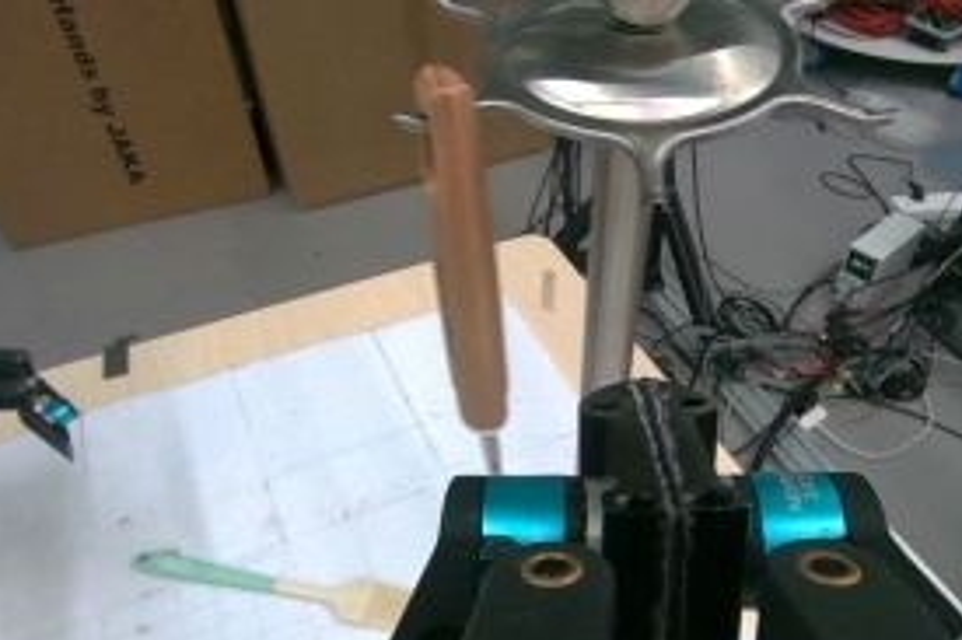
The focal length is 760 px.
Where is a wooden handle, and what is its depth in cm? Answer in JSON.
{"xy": [460, 264], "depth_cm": 21.2}
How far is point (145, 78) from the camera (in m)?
1.68
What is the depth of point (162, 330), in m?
1.63
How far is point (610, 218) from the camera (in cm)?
23.3
